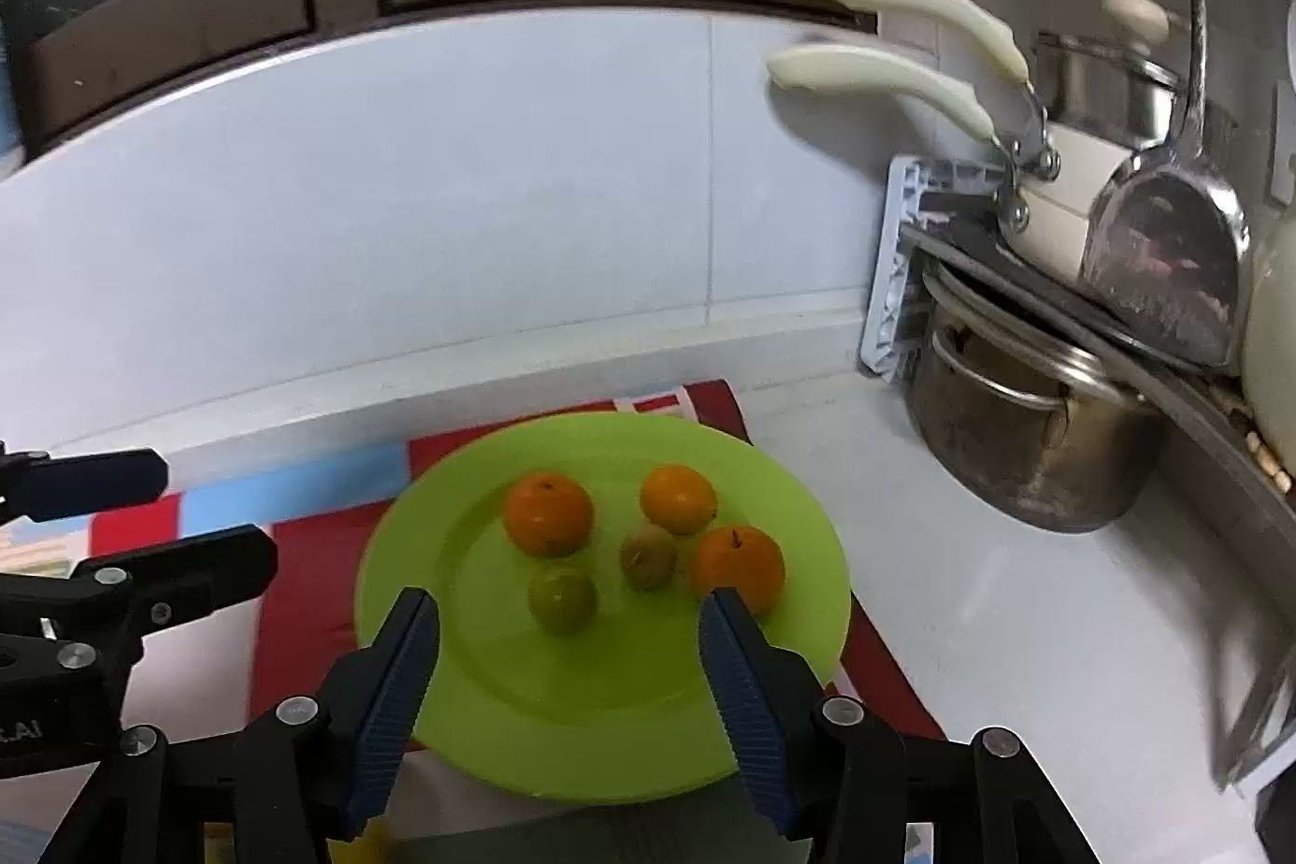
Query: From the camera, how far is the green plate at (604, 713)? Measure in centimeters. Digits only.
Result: 20.5
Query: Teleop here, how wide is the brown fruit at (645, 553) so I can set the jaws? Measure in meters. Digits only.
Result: 0.026
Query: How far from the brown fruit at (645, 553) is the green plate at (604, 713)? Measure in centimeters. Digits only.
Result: 7.2
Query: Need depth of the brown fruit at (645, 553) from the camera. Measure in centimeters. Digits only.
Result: 24.5
